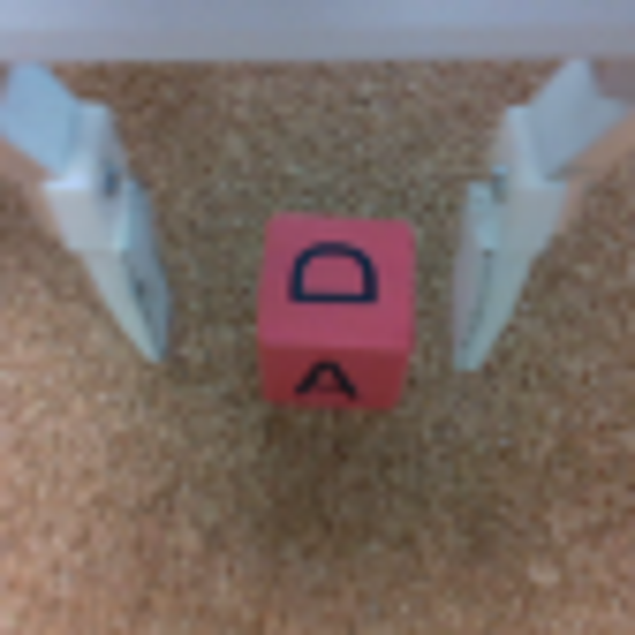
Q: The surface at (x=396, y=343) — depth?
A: It's about 174 mm away.
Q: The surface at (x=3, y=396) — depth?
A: It's about 203 mm away.
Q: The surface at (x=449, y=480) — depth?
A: It's about 196 mm away.
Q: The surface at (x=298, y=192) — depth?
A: It's about 234 mm away.
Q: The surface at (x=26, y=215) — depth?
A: It's about 227 mm away.
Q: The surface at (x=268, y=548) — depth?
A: It's about 188 mm away.
